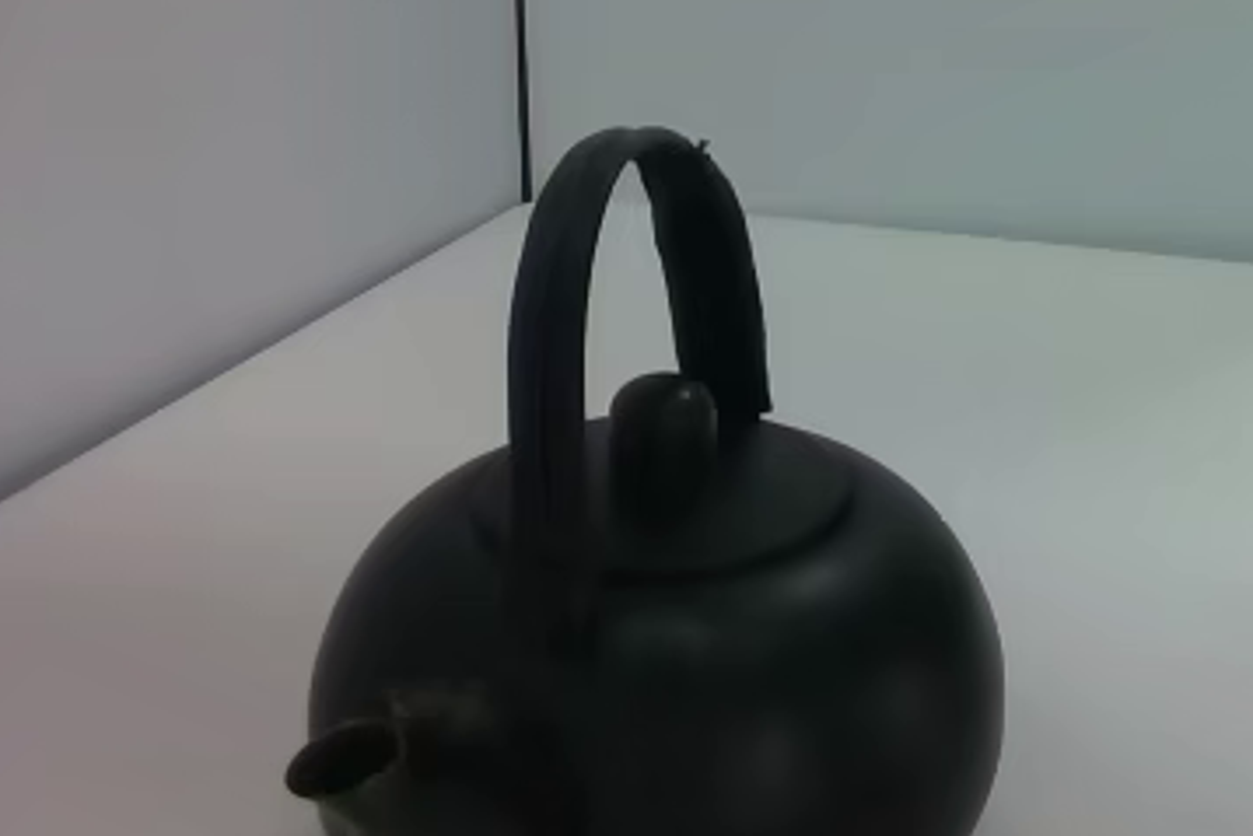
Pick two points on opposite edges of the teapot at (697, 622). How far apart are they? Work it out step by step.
True size ≈ 12.1 cm
Edges: (429, 487), (992, 771)
Apparent size = sqrt((992 - 429)^2 + (771 - 487)^2) = 631 px
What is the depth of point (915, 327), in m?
0.764
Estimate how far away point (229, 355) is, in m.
0.729
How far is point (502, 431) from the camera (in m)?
0.667
